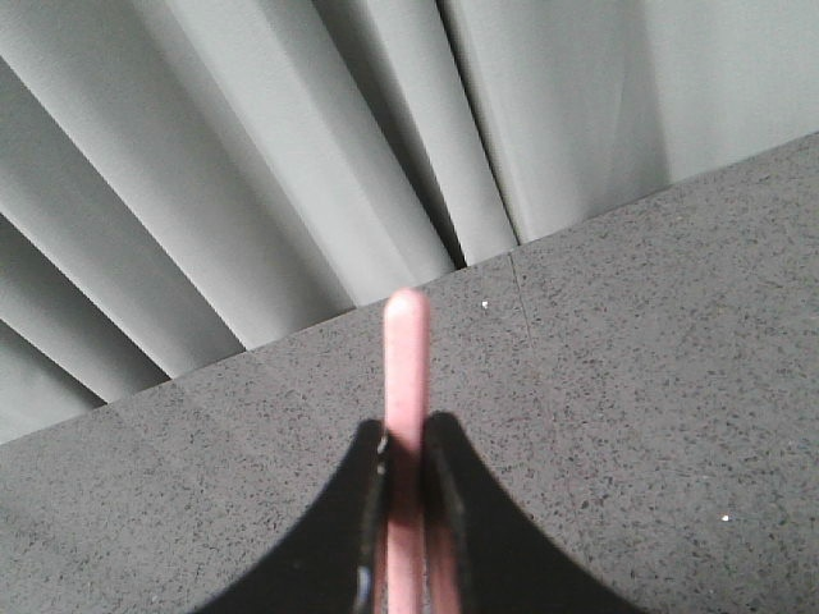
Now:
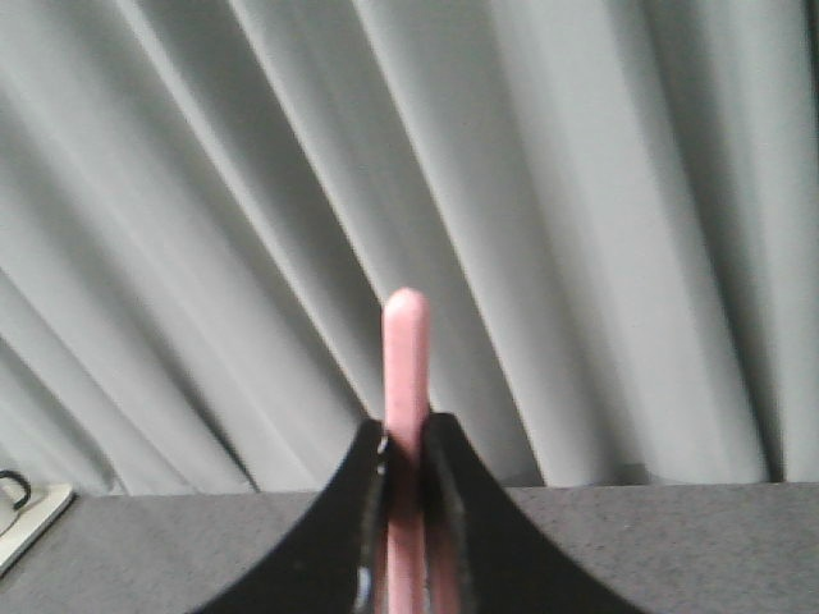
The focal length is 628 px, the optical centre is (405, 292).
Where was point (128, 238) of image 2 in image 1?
out of view
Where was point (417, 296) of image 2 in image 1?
moved
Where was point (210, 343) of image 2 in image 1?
out of view
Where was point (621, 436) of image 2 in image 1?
[315, 271]
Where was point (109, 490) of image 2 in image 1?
out of view
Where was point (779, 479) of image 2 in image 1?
[466, 266]
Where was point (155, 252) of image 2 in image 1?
out of view
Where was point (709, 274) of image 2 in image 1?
[314, 31]
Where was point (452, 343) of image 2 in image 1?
[79, 205]
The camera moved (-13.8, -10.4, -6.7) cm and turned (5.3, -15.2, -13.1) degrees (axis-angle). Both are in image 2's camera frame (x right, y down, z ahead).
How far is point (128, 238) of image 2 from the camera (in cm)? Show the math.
Match in image 1: out of view, so can't triangulate
Depth ≈ 60.8 cm
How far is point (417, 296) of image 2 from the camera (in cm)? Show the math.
Match in image 1: it moved, so can't triangulate
Depth ≈ 9.9 cm
